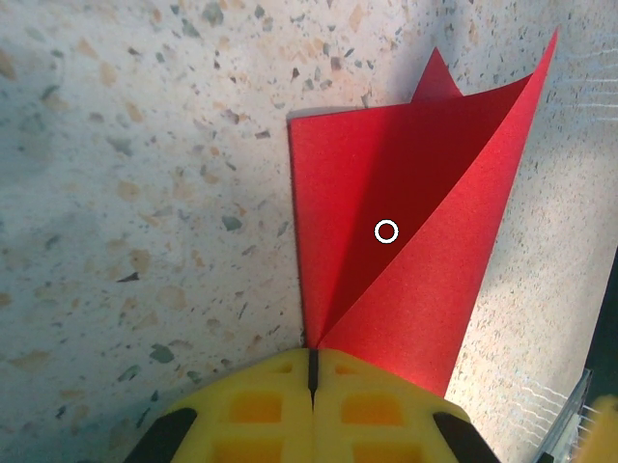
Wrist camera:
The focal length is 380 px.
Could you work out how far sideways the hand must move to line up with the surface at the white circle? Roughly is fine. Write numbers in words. eighteen millimetres right
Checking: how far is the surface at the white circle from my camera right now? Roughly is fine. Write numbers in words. ninety-five millimetres
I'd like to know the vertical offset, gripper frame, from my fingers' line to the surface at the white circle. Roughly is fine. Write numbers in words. twenty-nine millimetres up
